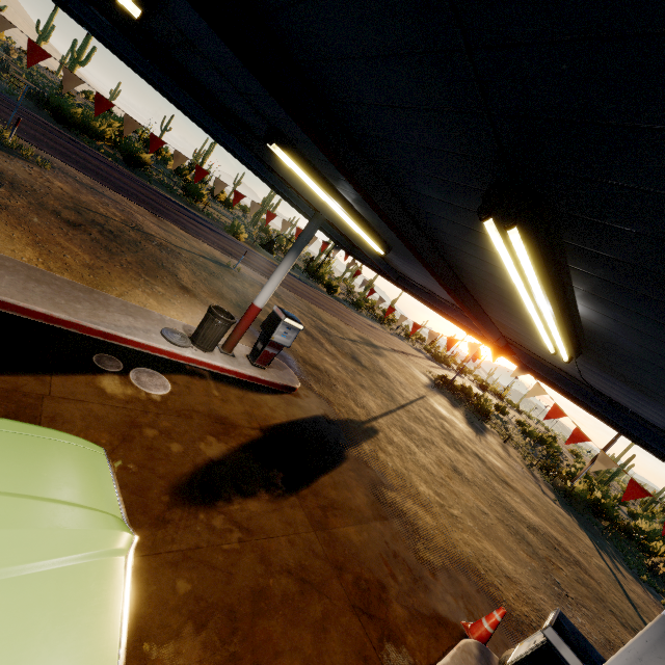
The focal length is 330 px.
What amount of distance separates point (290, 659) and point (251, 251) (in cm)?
2497

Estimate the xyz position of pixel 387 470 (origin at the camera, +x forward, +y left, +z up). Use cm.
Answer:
(875, -144, -362)

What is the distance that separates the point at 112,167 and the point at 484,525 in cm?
2363

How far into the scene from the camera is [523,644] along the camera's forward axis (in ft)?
12.8

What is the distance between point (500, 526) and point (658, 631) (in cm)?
911

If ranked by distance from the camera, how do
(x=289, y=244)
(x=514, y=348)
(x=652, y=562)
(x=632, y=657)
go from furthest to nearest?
(x=289, y=244) > (x=652, y=562) > (x=514, y=348) > (x=632, y=657)

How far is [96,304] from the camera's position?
239 inches

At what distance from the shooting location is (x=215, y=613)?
3254 mm

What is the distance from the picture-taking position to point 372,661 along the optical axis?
384 cm

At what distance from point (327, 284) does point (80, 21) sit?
102 feet

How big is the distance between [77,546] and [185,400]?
3.73 metres

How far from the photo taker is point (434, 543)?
7.12 metres

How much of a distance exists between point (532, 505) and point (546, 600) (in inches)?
320

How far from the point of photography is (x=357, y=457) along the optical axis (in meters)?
8.33

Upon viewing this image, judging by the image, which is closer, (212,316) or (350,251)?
(212,316)

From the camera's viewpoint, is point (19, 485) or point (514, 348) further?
point (514, 348)

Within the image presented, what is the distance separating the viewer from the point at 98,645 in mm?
1843

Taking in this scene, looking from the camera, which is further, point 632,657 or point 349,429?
point 349,429

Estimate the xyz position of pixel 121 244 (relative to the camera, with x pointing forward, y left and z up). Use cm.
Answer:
(964, 613, 255)

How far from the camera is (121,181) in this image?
1641 cm

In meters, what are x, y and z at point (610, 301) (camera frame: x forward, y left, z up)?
(2.41, -2.01, 0.22)

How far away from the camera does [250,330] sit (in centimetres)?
1104

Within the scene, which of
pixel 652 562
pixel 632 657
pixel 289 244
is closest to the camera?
pixel 632 657
